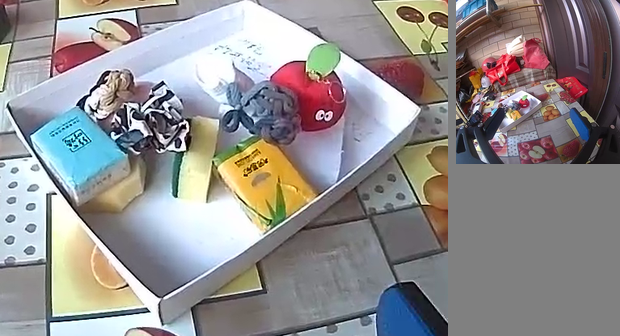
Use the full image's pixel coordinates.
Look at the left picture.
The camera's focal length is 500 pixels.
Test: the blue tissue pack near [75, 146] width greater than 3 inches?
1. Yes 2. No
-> 2. No
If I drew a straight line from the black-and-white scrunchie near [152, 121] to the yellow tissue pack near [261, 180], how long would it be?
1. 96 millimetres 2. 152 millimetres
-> 1. 96 millimetres
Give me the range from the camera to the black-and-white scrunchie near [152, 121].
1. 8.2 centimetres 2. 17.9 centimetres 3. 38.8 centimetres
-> 3. 38.8 centimetres
